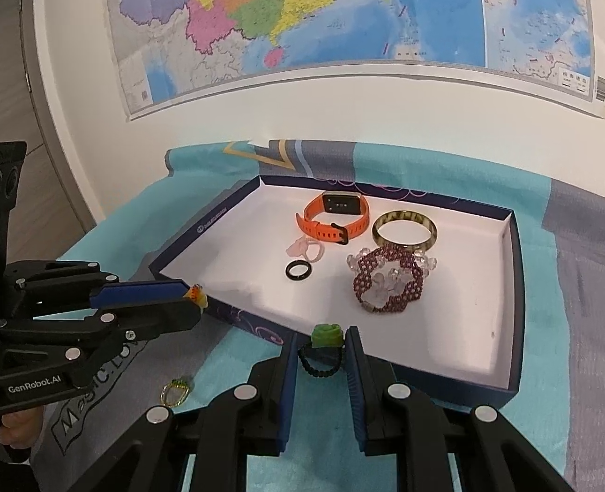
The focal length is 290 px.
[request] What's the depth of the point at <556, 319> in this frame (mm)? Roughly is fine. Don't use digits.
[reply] One hundred fifty-two millimetres.
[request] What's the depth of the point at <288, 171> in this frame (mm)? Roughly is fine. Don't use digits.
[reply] Four hundred thirty-four millimetres.
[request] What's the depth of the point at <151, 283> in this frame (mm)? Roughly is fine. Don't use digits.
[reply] One hundred forty-six millimetres.
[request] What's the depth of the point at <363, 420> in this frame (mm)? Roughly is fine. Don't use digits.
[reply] Sixty-seven millimetres.
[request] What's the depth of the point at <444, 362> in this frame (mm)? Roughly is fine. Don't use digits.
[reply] One hundred fifty-five millimetres.
